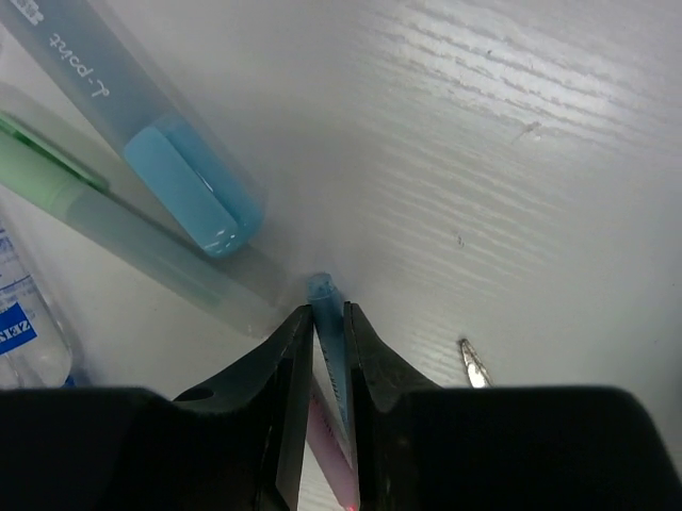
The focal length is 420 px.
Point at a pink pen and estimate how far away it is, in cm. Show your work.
Position in the image: (321, 437)
Endpoints: (315, 454), (339, 444)
Size in the image = sqrt((339 - 315)^2 + (454 - 444)^2) = 26 px
Actual size: about 1.1 cm
Distance from the camera = focal length * actual size / size in the image = 420 * 1.1 / 26 = 17.8 cm
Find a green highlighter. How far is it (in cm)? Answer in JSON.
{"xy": [36, 170], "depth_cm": 12.7}
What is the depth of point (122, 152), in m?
0.13
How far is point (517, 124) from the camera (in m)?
0.14
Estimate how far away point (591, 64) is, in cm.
12.9
